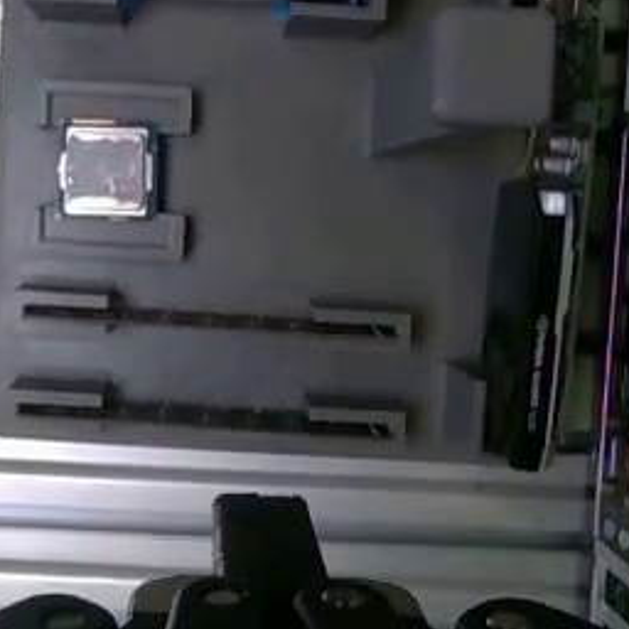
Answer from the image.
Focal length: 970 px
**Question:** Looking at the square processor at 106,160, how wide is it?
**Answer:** 3.4 centimeters

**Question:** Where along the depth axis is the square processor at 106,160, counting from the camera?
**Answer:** 35.8 centimeters

